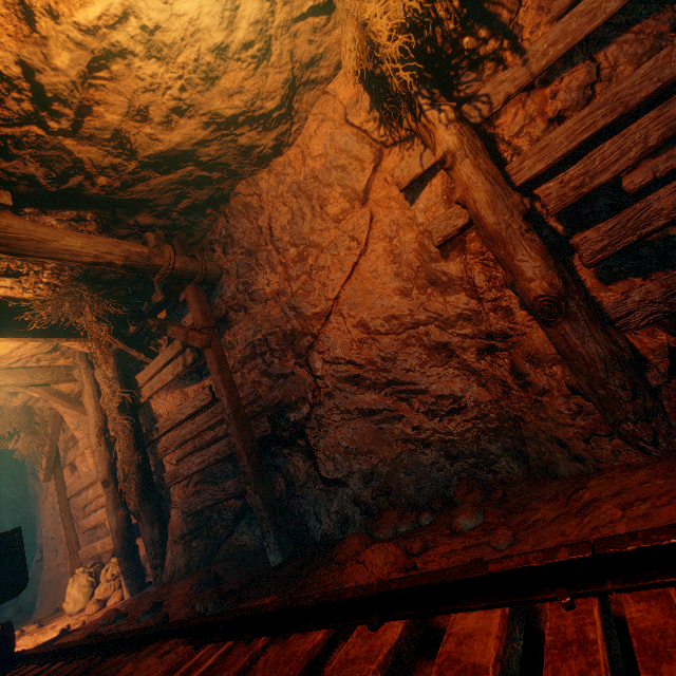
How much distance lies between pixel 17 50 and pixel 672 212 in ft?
15.6

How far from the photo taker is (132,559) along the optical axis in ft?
18.9

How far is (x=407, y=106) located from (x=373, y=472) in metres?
3.54

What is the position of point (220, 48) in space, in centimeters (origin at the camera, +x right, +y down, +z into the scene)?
(-107, -264, 308)

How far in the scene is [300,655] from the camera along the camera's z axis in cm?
139

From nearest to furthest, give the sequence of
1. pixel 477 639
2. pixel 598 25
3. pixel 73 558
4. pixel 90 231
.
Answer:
pixel 477 639
pixel 598 25
pixel 90 231
pixel 73 558

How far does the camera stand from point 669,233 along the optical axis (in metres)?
2.49

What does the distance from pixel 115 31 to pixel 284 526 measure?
4927 mm

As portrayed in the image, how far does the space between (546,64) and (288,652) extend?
410 cm

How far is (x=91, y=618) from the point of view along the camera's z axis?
5418 millimetres

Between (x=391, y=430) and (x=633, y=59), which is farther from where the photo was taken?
(x=391, y=430)

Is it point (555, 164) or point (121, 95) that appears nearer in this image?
point (555, 164)

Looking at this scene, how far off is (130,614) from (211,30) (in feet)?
21.1

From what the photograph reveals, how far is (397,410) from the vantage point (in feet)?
12.5

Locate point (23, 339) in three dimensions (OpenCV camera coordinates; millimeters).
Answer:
(-4692, 24, 5047)

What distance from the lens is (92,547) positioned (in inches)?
271

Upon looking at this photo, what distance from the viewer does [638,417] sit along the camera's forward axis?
2.08m

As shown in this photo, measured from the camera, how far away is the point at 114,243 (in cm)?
378

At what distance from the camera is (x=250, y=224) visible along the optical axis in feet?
16.0

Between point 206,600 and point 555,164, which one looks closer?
point 555,164

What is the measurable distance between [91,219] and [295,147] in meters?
2.70

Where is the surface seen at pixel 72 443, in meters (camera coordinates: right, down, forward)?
(-5.85, 2.32, 7.45)

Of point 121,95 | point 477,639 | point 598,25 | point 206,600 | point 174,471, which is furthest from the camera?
point 174,471
